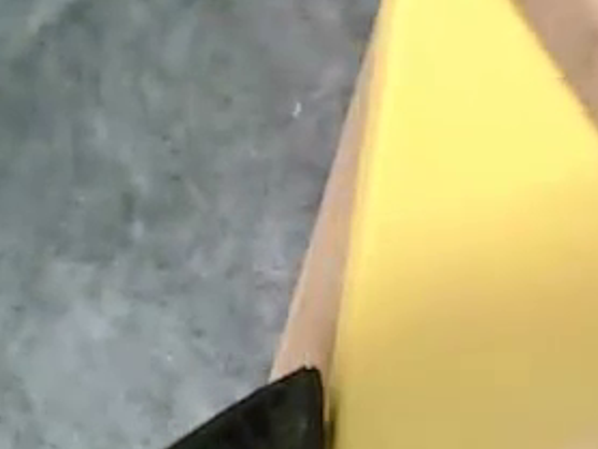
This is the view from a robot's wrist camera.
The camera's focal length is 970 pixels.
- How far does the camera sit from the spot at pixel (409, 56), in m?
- ~0.107 meters.
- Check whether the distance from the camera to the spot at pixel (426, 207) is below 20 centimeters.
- Yes.
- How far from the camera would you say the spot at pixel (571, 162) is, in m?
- ~0.111 meters.
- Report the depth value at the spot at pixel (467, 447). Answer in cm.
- ~12.8 centimeters.
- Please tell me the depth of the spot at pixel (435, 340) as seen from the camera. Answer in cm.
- ~12.2 centimeters.
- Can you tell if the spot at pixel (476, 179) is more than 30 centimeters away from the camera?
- No.
